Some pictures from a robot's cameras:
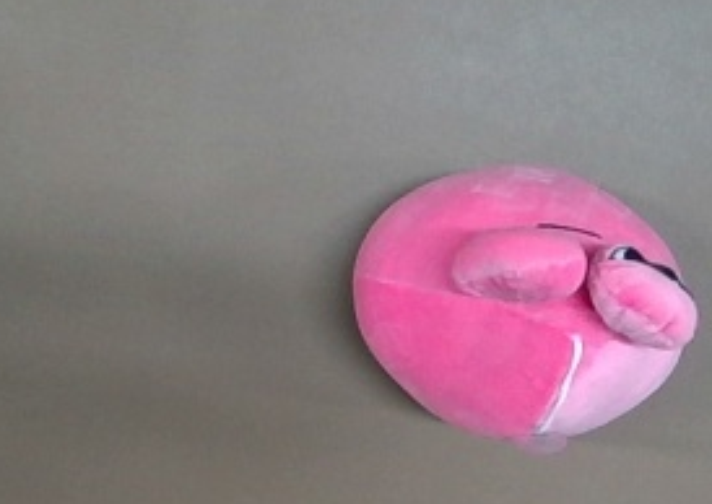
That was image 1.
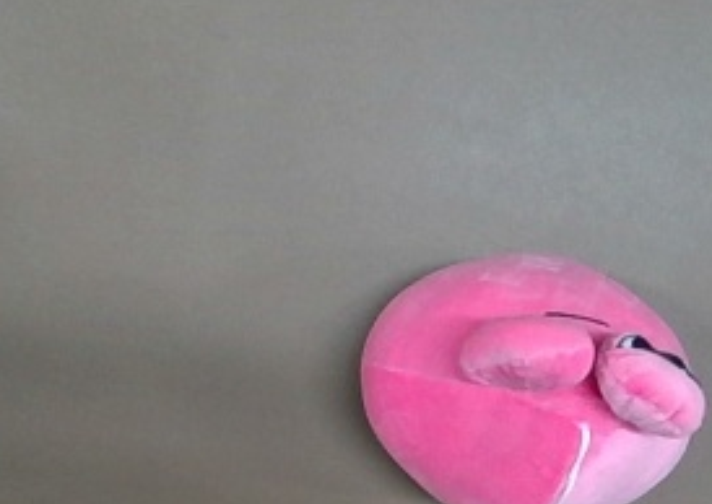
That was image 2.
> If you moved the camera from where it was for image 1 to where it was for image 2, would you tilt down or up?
up
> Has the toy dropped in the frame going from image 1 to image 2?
yes
